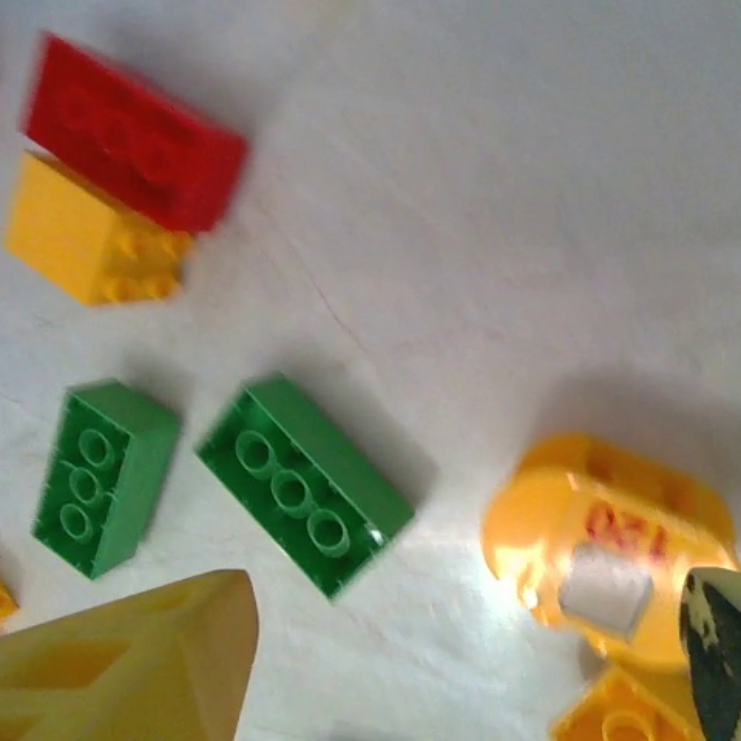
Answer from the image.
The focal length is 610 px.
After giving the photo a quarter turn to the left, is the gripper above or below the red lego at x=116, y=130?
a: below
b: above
b
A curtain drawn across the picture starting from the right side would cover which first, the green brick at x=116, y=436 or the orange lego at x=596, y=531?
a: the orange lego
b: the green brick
a
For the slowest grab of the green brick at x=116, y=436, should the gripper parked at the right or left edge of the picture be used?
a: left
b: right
b
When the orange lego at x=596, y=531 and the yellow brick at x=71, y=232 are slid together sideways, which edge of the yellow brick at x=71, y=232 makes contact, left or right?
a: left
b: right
b
